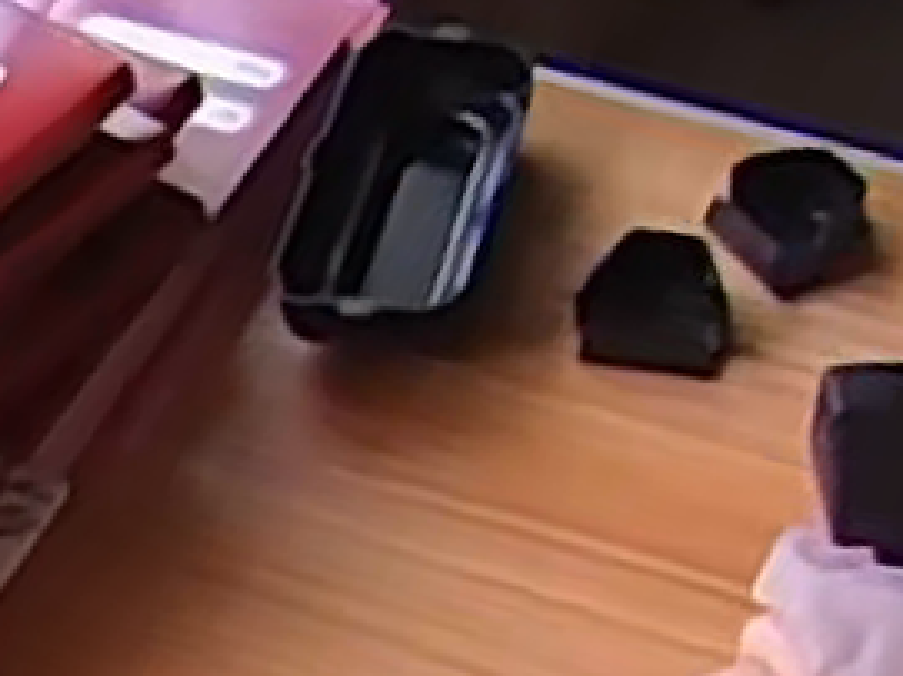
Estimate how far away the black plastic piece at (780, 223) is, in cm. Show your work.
Endpoints: (705, 221), (872, 221)
True size ≈ 4.5 cm
Apparent size = 872 - 705 = 167 px
Focal length ≈ 2380 px
Depth = focal length × true size / apparent size = 2380 × 4.5 / 167 = 64.1 cm
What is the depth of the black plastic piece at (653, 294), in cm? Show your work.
Endpoints: (573, 313), (732, 313)
True size ≈ 4.1 cm
Apparent size = 732 - 573 = 159 px
Depth = focal length × true size / apparent size = 2380 × 4.1 / 159 = 61.4 cm
